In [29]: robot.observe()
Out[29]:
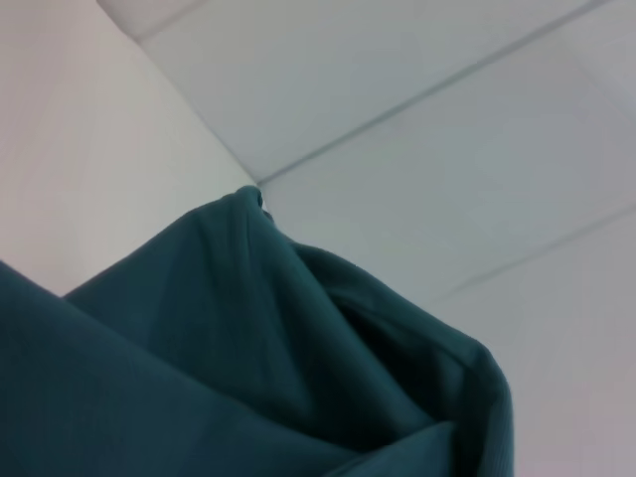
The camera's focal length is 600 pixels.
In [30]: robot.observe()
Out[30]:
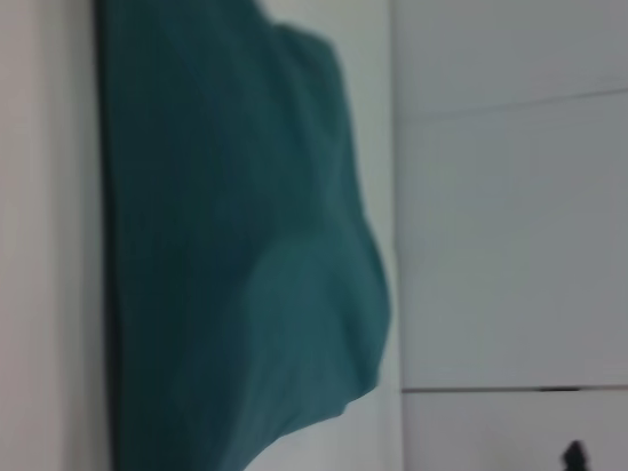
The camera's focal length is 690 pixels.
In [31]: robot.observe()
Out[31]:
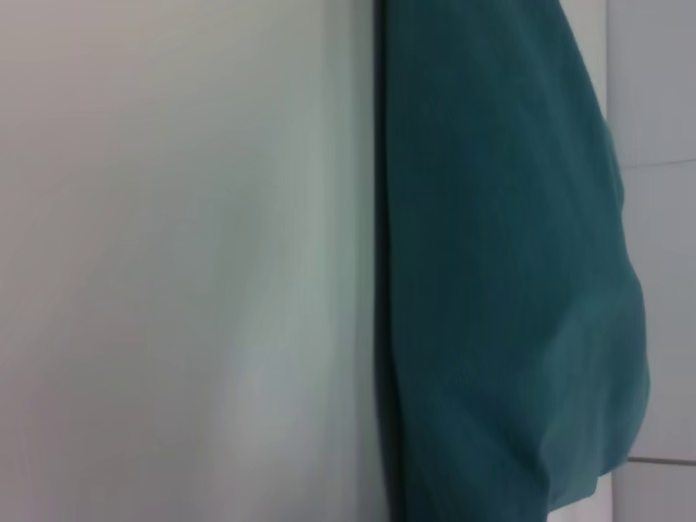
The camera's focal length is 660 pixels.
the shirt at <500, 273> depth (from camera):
18.7 centimetres
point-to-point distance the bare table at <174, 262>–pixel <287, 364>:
4.3 centimetres
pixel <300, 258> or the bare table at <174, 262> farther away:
Pixel <300, 258>
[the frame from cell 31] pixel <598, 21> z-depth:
87.7 centimetres
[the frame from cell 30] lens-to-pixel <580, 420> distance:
77.6 centimetres
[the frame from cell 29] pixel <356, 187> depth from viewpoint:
107.8 centimetres
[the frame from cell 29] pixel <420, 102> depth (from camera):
109.6 centimetres
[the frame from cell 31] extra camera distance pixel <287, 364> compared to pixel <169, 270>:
3.3 centimetres
